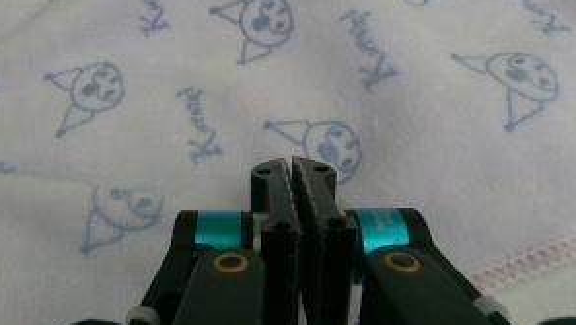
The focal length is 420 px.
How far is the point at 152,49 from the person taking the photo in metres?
0.164

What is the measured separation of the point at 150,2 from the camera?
17.0cm

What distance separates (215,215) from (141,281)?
48 millimetres

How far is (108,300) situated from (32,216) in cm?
3.7

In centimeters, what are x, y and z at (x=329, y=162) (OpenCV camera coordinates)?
(1.4, 0.0, 15.0)

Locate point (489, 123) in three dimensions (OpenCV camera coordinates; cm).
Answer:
(6.8, -1.3, 15.2)

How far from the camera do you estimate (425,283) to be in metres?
0.068

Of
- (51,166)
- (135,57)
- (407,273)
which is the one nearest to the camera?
(407,273)

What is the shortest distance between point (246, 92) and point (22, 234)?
91mm

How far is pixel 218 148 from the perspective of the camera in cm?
14.9

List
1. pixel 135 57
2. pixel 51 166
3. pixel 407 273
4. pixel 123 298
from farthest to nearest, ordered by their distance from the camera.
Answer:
pixel 135 57 → pixel 51 166 → pixel 123 298 → pixel 407 273

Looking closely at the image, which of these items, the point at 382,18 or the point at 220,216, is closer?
the point at 220,216

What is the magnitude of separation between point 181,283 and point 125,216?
0.063 m

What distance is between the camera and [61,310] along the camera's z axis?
0.362 feet

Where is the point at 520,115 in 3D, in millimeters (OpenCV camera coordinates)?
(79, -16, 154)

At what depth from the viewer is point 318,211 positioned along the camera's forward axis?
0.283ft

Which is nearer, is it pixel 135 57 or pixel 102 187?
pixel 102 187

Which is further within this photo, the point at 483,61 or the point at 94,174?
the point at 483,61

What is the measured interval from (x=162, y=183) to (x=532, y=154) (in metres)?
0.124

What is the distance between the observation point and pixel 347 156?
15.1cm

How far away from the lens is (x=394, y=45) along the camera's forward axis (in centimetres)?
16.6

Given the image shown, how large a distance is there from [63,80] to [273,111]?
8.2 cm

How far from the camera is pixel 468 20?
17.8 cm
